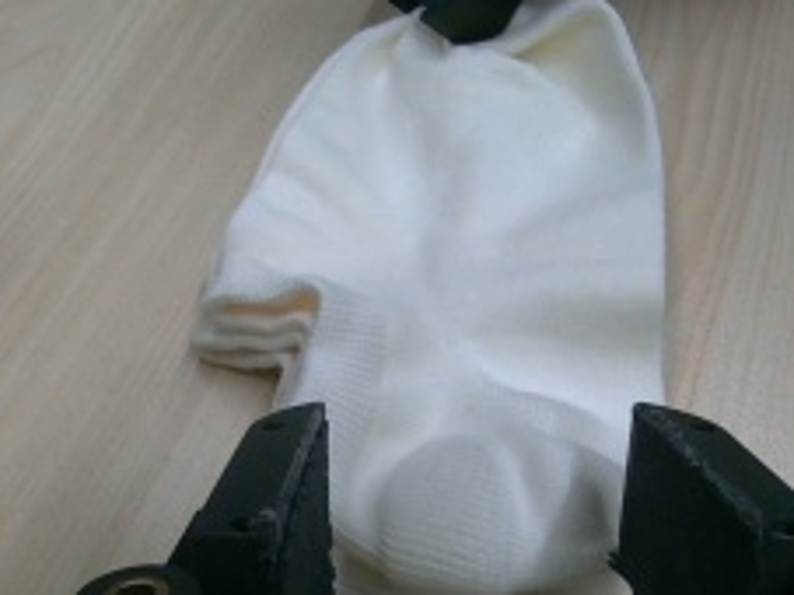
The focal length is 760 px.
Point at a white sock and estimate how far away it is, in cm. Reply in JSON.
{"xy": [477, 292], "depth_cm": 14.7}
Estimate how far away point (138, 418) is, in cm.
14.4
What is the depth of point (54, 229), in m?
0.169
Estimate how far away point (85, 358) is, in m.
0.151
